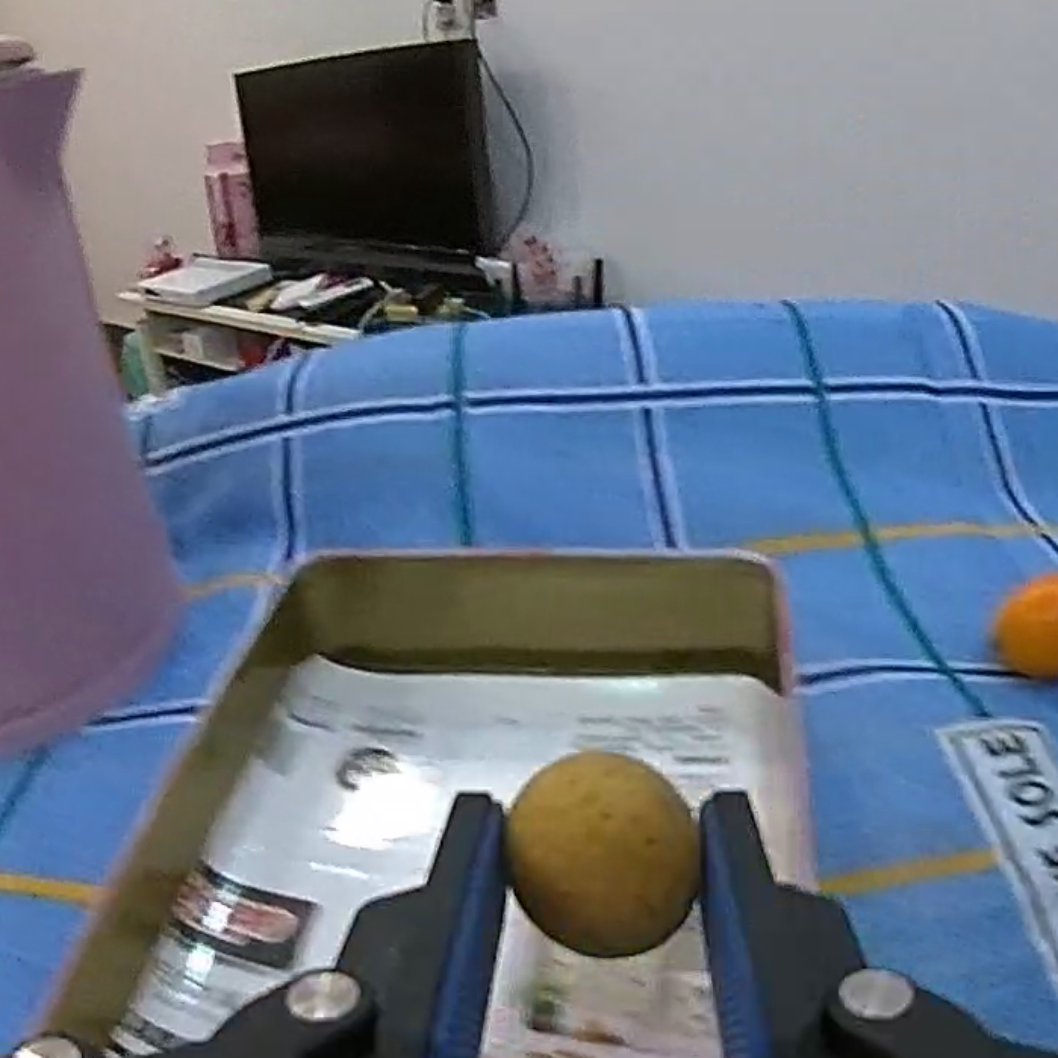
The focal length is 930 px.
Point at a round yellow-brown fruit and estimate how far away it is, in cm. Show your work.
Pixel: (601, 866)
Endpoints: (603, 751), (603, 958)
Apparent size = 958 − 751 = 207 px
Physical size ≈ 2.6 cm
Distance from the camera = focal length × physical size ÷ apparent size = 930 × 2.6 ÷ 207 = 11.7 cm
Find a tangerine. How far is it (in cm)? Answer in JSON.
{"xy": [1052, 624], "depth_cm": 27.8}
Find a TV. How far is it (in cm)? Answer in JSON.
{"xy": [364, 152], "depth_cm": 174.5}
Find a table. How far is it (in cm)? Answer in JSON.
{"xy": [780, 416], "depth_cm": 38.7}
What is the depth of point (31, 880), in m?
0.224
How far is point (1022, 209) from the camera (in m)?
1.220
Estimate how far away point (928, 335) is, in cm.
40.6
